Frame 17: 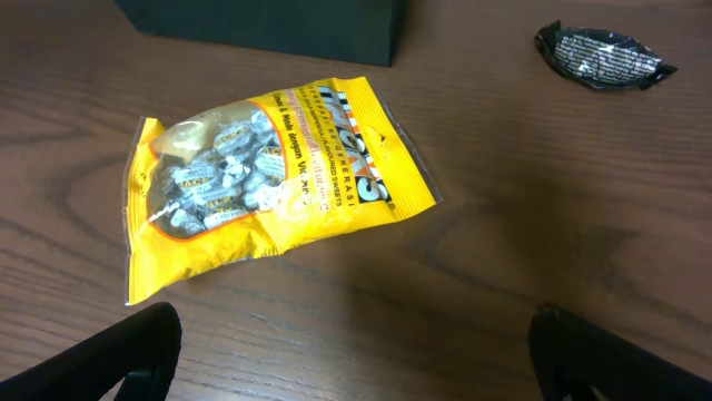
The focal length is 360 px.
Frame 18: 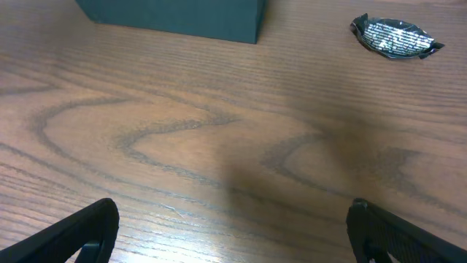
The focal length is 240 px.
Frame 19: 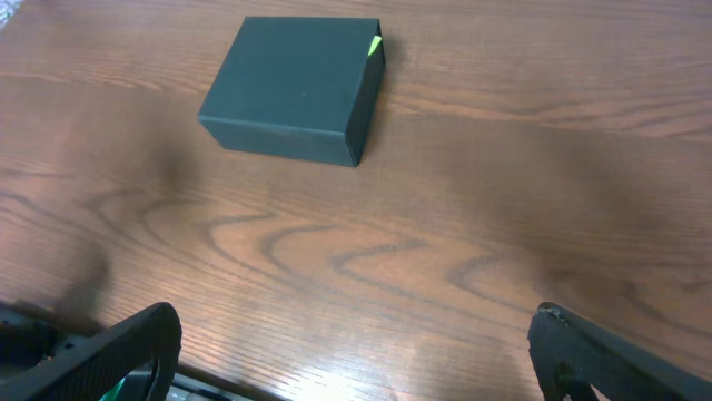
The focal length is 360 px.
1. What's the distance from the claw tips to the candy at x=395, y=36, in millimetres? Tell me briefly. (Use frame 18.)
My estimate: 239 mm.
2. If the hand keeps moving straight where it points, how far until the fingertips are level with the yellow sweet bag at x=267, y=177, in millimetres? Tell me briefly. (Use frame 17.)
I'd say 105 mm.
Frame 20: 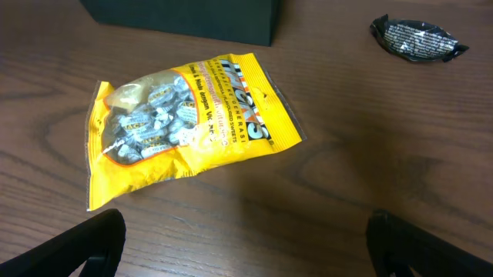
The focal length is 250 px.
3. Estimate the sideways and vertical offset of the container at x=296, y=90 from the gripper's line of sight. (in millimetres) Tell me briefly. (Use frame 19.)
Move 72 mm left and 8 mm up to align with the container at x=296, y=90.
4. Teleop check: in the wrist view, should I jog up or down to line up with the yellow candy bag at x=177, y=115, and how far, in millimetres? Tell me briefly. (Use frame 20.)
Go 7 mm up.
